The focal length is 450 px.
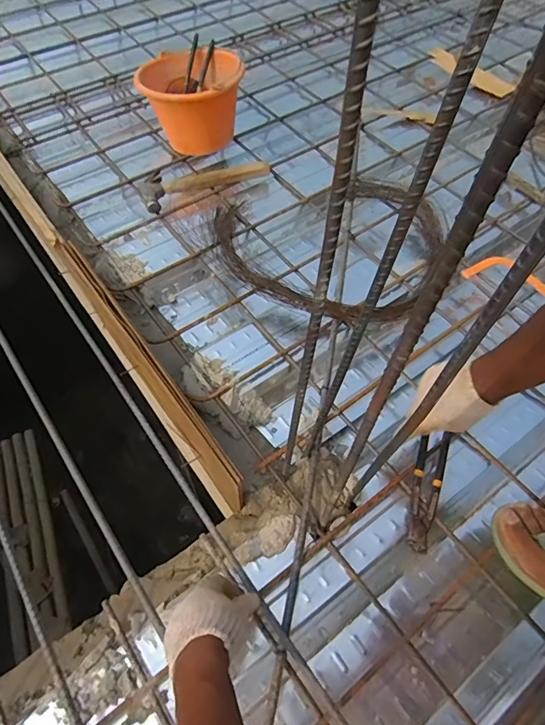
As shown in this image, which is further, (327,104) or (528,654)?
(327,104)

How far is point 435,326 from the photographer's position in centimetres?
92.7

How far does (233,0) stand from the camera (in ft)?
5.560

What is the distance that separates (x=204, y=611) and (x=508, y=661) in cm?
43.4

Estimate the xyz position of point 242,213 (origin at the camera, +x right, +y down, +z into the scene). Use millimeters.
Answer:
(-69, -347, 1050)

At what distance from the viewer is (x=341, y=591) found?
0.635 metres

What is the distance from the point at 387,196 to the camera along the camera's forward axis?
1.033 metres

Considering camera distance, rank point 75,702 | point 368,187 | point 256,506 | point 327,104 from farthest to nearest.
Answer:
point 327,104, point 368,187, point 256,506, point 75,702

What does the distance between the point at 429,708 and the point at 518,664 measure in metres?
0.135

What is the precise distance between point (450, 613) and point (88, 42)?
1884mm

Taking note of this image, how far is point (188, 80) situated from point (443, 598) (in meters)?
1.263

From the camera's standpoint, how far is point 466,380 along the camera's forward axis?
588 millimetres

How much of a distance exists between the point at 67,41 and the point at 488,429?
174.7 centimetres

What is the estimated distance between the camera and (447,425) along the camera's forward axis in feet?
2.023

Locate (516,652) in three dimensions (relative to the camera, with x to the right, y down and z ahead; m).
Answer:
(0.333, 0.397, 0.618)

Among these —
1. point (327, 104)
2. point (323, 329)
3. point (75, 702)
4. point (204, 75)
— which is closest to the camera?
point (75, 702)

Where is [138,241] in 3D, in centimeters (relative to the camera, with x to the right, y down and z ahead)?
(-29.3, -26.3, 98.9)

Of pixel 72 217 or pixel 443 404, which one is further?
pixel 72 217

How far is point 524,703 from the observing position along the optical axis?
1.899 ft

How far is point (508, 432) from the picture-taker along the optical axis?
77.2 cm

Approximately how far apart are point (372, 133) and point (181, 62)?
0.530 meters

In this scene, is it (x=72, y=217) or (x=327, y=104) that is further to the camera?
(x=327, y=104)

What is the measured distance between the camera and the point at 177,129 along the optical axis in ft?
3.489
